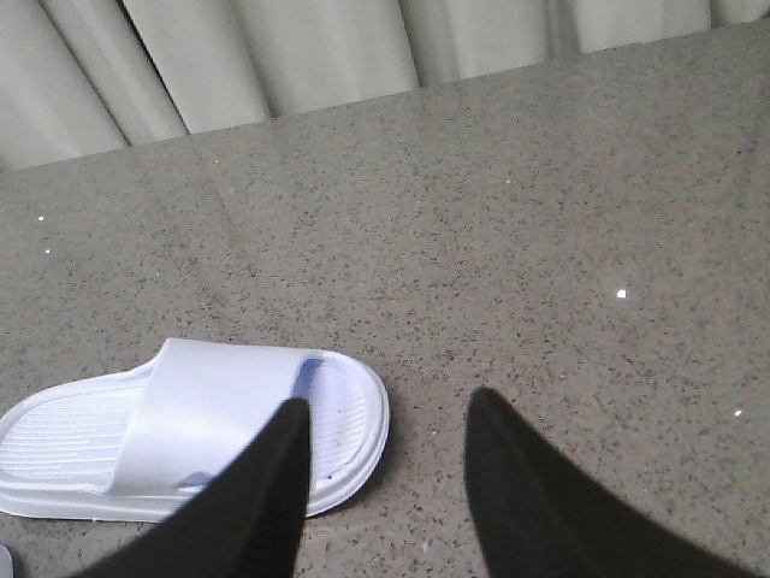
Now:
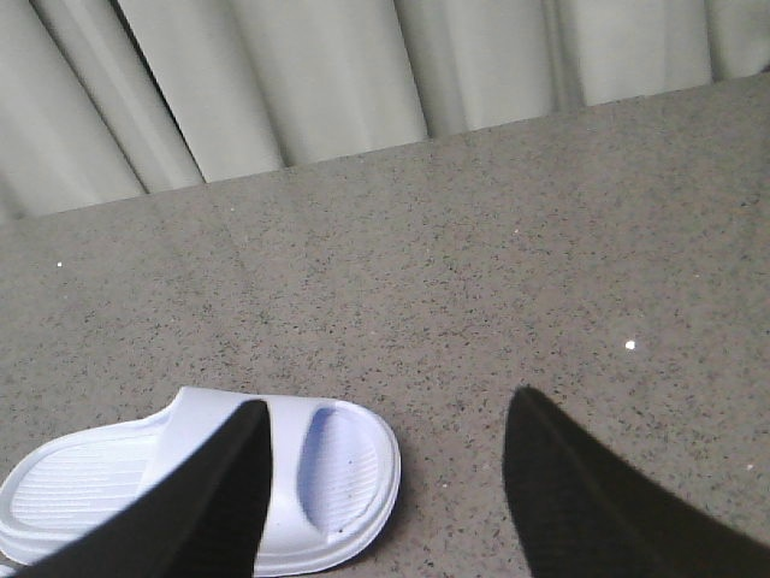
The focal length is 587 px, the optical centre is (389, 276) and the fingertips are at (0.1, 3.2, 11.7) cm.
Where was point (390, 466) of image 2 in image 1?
[379, 414]
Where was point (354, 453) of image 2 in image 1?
[343, 402]
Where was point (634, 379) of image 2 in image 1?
[625, 328]
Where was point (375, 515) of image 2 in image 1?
[364, 462]
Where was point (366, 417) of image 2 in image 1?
[355, 367]
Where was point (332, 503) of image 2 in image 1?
[321, 451]
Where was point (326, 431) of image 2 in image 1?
[315, 381]
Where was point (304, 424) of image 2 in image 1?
[293, 374]
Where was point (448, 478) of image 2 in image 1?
[437, 426]
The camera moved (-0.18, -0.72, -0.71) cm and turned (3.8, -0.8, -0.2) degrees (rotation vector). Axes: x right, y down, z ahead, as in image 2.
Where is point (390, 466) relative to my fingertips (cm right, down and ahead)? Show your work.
Match in image 1: (379, 414)
Lens distortion: small, but the shift is too small to rely on once the turn is undone
Depth ≈ 29.8 cm
Right of the camera = (x - centre x) · depth / focal length = (390 - 389) · 29.8 / 587 = 0.1 cm
Down from the camera = (y - centre y) · depth / focal length = (466 - 276) · 29.8 / 587 = 9.6 cm
Offset = (right, down, depth) - fingertips = (0.1, 9.6, 29.8) - (0.1, 3.2, 11.7) = (0.0, 6.4, 18.1) cm
Between the fingers? no
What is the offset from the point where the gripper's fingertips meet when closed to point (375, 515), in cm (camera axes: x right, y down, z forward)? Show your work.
Match in image 1: (364, 462)
Lens distortion: small
Without the rotation = (364, 462) rotated by (-3.8, 0.8, 0.2) degrees = (371, 506)
Parallax in y = 506 - 515 = -9 px, too small to triangulate
Depth ≈ 28.4 cm
Right of the camera = (x - centre x) · depth / focal length = (375 - 389) · 28.4 / 587 = -0.7 cm
Down from the camera = (y - centre y) · depth / focal length = (515 - 276) · 28.4 / 587 = 11.6 cm
Offset = (right, down, depth) - fingertips = (-0.7, 11.6, 28.4) - (0.1, 3.2, 11.7) = (-0.8, 8.4, 16.7) cm
Between the fingers? no
